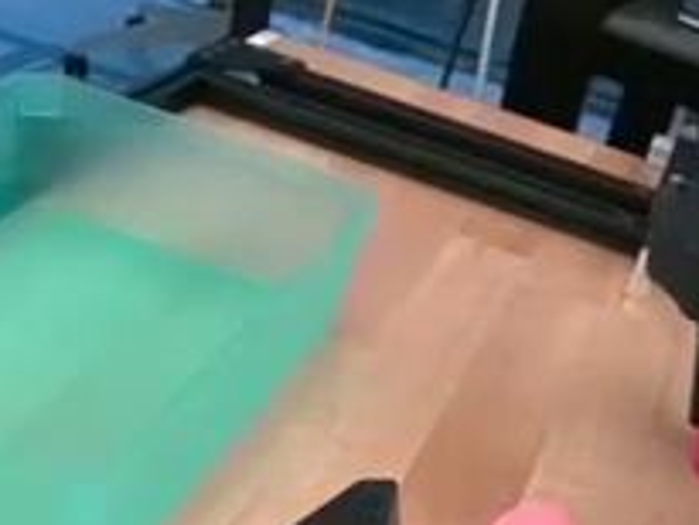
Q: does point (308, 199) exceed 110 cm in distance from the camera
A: no
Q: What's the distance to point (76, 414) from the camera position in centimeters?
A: 45
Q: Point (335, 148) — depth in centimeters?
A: 72
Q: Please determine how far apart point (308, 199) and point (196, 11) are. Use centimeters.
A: 303
